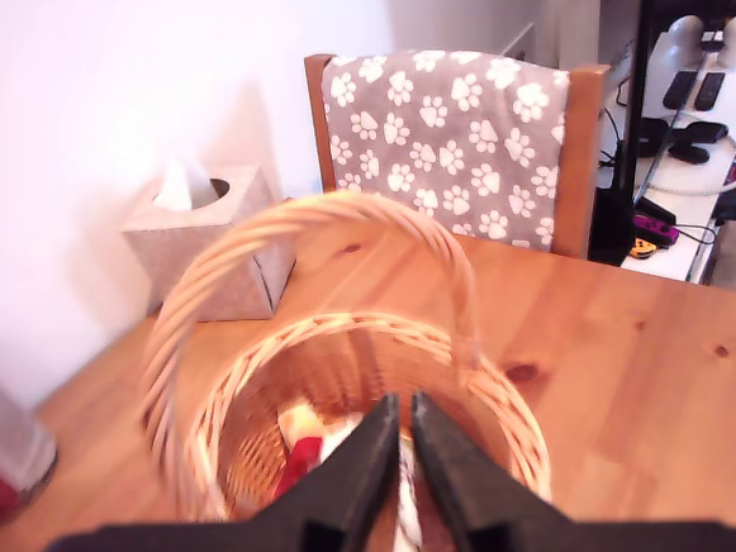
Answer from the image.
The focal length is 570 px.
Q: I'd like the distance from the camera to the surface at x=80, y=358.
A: around 22.3 in
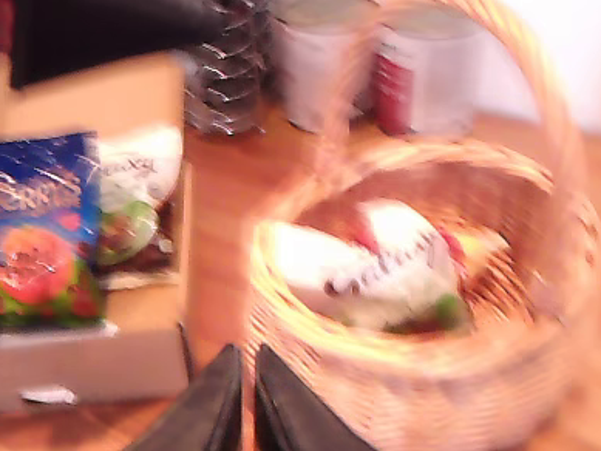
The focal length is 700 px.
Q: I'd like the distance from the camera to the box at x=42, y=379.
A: around 17.4 in
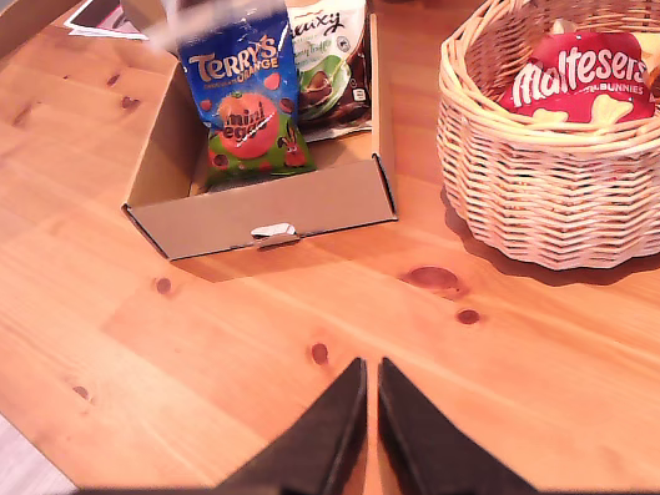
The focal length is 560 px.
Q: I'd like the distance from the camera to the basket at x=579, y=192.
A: around 11.3 in
